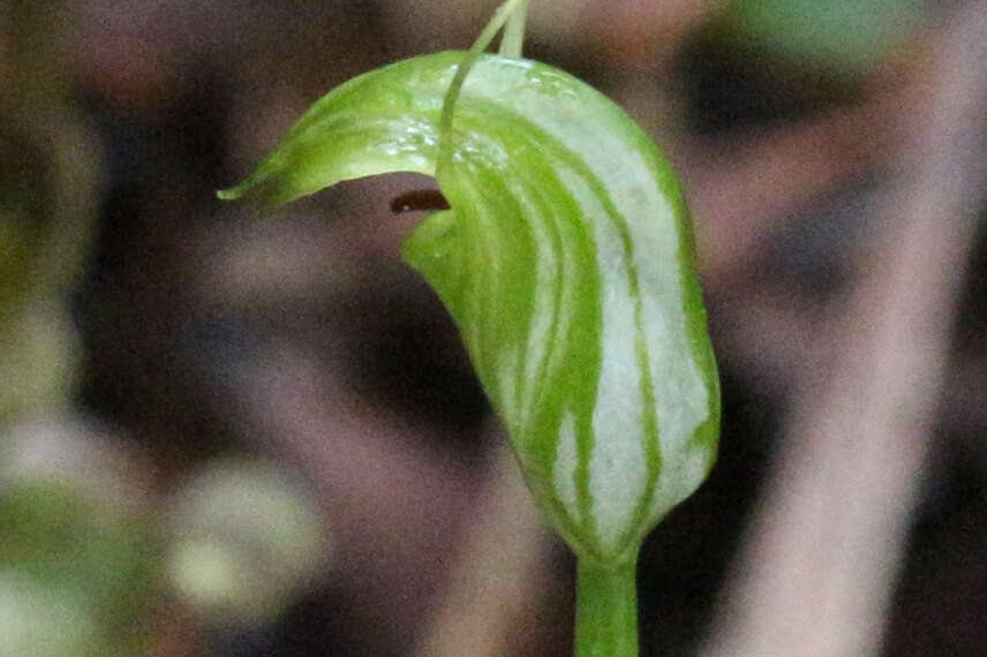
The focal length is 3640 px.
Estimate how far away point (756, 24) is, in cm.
22.9
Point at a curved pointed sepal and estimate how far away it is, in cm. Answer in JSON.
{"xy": [544, 276], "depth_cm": 11.0}
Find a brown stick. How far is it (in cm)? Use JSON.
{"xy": [828, 563], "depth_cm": 18.9}
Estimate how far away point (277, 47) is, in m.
0.231
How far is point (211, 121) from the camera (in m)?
0.225
